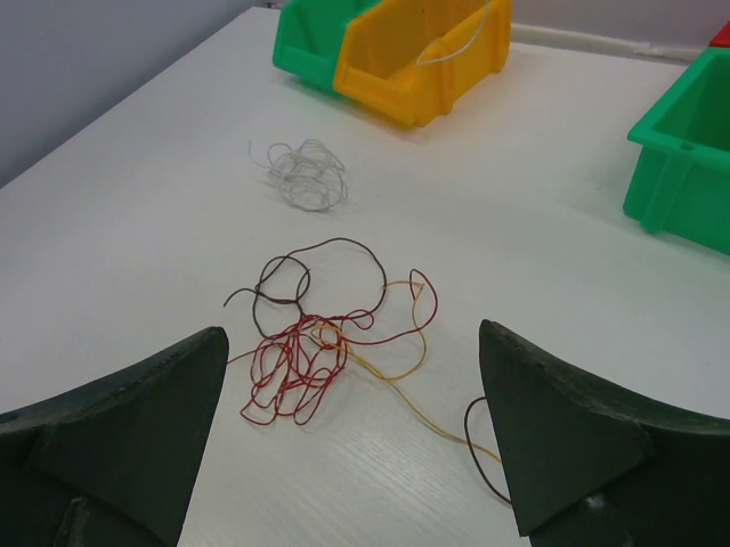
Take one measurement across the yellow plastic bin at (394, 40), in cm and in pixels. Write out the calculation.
Real size ≈ 18.1 cm
Edge pixels: (338, 63), (504, 63)
Size in the image = 504 − 338 = 166 px
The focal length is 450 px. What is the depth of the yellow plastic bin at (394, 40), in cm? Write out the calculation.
Distance = focal length × real size ÷ size in the image = 450 × 18.1 ÷ 166 = 49.1 cm
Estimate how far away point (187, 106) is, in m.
0.603
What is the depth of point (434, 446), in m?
0.281
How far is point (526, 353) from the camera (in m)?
0.111
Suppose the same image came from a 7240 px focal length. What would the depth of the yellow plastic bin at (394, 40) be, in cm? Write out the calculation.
Distance = focal length × real size ÷ size in the image = 7240 × 18.1 ÷ 166 = 789.4 cm
